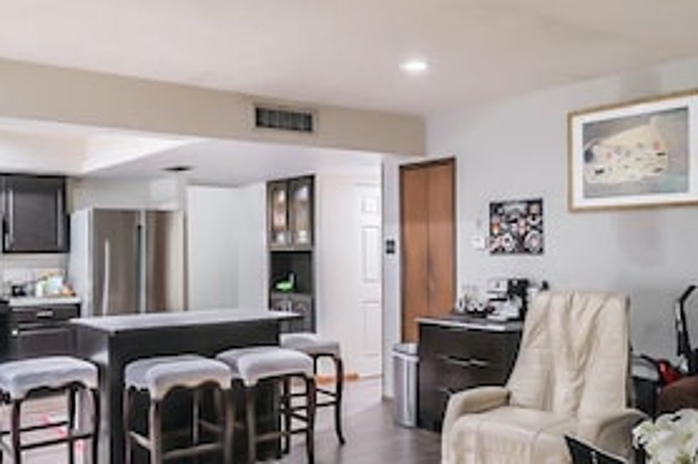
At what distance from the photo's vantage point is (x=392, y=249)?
20.0ft

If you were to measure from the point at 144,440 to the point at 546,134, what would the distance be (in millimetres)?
3293

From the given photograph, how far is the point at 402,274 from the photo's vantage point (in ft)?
19.8

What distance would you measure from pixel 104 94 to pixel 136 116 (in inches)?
9.4

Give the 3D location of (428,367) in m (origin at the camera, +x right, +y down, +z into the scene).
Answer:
(0.58, 0.99, 5.09)

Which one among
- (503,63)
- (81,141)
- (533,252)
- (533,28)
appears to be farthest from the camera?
(81,141)

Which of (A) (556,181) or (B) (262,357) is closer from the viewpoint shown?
(B) (262,357)

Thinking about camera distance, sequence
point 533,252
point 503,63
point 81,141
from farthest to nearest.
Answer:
1. point 81,141
2. point 533,252
3. point 503,63

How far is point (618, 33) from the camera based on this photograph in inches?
144

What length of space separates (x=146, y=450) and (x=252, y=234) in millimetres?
4602

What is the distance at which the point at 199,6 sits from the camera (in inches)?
123

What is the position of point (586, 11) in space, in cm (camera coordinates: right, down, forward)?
(110, -102, 329)

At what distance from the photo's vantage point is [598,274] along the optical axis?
15.1 feet

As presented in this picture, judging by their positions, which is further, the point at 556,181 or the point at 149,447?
the point at 556,181

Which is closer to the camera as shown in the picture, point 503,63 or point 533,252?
point 503,63

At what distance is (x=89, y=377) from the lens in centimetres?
383

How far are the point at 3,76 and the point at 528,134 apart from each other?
11.2 ft

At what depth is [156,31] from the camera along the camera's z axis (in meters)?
3.48

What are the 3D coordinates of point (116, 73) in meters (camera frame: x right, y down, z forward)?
(-1.43, -0.97, 4.30)

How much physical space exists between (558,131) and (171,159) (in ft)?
10.6

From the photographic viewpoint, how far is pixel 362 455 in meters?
4.56

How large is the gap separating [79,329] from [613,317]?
3.19 meters

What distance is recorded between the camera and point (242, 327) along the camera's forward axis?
4.51 m
